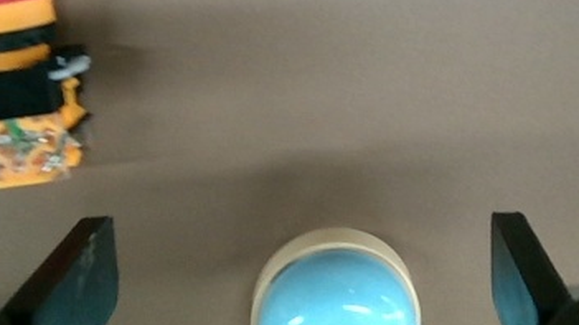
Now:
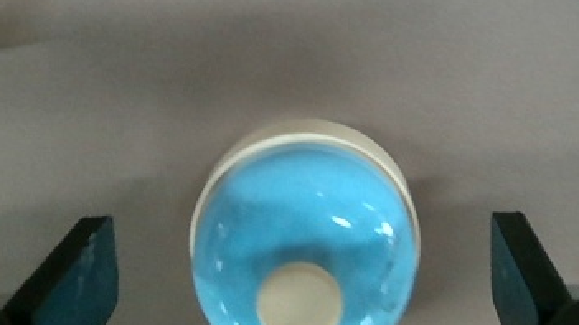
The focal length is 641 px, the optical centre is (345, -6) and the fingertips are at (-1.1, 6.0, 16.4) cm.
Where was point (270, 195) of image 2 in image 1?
[313, 288]
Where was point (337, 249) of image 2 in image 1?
out of view
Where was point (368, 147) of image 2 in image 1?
[385, 252]
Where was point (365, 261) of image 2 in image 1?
out of view
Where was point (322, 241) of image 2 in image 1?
[352, 324]
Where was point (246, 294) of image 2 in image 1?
out of view
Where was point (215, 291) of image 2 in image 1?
out of view
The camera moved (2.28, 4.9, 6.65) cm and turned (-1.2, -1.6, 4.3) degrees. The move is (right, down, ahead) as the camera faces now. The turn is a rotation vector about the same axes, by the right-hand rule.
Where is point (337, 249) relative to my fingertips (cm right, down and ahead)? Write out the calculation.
In image 1: out of view, so can't triangulate
Estimated depth ≈ 15.1 cm
Right of the camera = (x − centre x) × depth ÷ focal length = (337 − 345) × 15.1 ÷ 641 = -0.2 cm
Down from the camera = (y − centre y) × depth ÷ focal length = (249 − (-6)) × 15.1 ÷ 641 = 6.0 cm
Offset = (right, down, depth) − fingertips = (-0.2, 6.0, 15.1) − (-1.1, 6.0, 16.4) = (0.9, 0.0, -1.3) cm
If I closed now, would that point be between the fingertips? yes
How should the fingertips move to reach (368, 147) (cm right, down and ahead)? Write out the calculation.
In image 1: (385, 252)
Lens distortion: small
Without the rotation = (385, 252) rotated by (1.2, 1.6, -4.3) degrees = (421, 233)
Parallax in y = 233 − 147 = 86 px
Pixels from centre = 233 − (-6) = 239 px
Depth = (focal length × move down − pixels from centre × move ahead) ÷ parallax = (641 × 4.9 − 239 × 6.65) ÷ 86 = (3140.9 − 1589.35) ÷ 86 = 1551.55 ÷ 86 = 18.0 cm
Right of the camera = (x − centre x) × depth ÷ focal length = (368 − 345) × 18.0 ÷ 641 = 0.6 cm
Down from the camera = (y − centre y) × depth ÷ focal length = (147 − (-6)) × 18.0 ÷ 641 = 4.3 cm
Offset = (right, down, depth) − fingertips = (0.6, 4.3, 18.0) − (-1.1, 6.0, 16.4) = (1.7, -1.7, 1.6) cm
If I closed now, would that point be between the fingertips? no
